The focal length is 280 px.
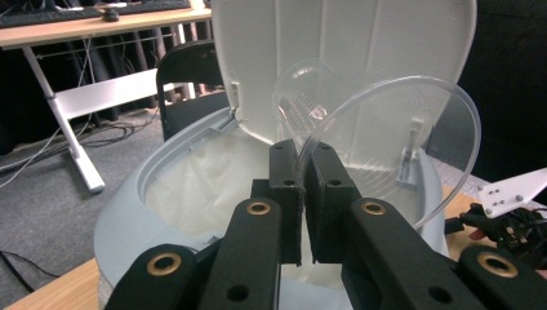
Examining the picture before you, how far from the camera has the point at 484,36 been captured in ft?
3.364

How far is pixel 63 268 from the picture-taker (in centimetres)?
105.6

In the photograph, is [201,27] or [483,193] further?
[201,27]

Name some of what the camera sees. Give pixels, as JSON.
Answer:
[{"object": "clear plastic cup", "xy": [381, 138]}]

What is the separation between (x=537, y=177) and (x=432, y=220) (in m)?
0.284

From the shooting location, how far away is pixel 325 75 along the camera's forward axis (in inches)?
7.53

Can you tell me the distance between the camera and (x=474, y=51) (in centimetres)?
106.2

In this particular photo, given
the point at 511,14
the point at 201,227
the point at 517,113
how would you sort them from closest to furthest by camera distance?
the point at 201,227 → the point at 511,14 → the point at 517,113

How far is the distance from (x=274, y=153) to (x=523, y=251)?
0.383 metres

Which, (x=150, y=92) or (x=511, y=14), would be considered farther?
(x=150, y=92)

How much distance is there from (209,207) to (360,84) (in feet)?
0.594

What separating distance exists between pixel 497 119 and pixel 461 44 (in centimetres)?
121.9

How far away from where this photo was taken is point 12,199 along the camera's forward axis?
1346mm

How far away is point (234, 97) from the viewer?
243 mm

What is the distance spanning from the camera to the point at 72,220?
1242 mm

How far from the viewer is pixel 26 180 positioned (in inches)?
57.28

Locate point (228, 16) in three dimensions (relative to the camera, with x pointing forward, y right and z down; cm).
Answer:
(20.2, -3.2, -10.1)

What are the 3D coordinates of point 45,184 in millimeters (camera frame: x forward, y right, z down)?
(1432, -1175, 146)
